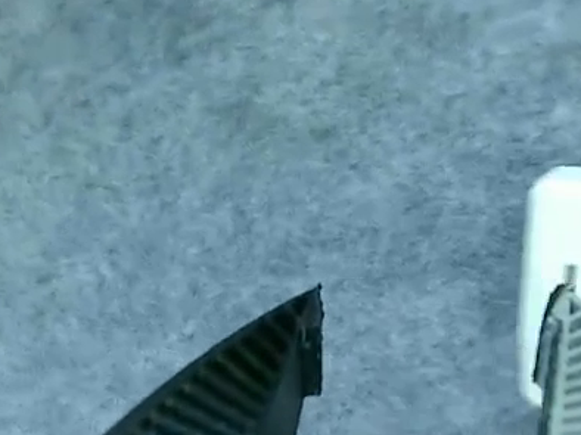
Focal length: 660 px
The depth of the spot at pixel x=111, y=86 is 207 millimeters.
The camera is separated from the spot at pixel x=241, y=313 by 199 millimeters.
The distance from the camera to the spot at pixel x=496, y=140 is 148 millimeters.
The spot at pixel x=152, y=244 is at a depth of 212 millimeters.
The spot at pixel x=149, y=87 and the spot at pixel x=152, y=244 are 48 millimeters apart.
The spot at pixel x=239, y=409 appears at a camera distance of 98 millimeters.
